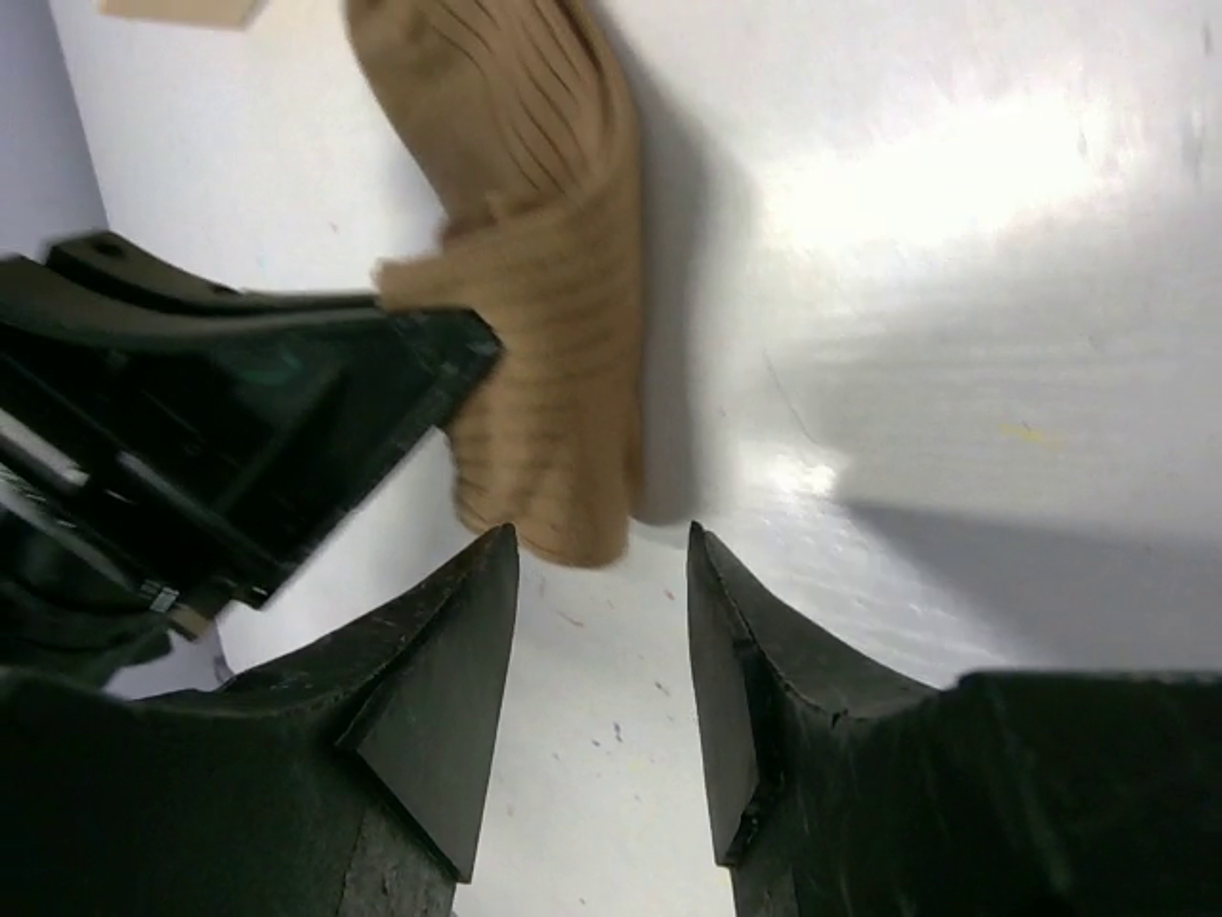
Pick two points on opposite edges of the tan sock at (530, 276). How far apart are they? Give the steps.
Actual span: about 5.9 cm
Opposite edges: (381, 293), (641, 264)
Span in the image = sqrt((641 - 381)^2 + (293 - 264)^2) = 262 px
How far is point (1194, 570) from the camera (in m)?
0.110
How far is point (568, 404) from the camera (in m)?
0.173
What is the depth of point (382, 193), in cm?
26.9
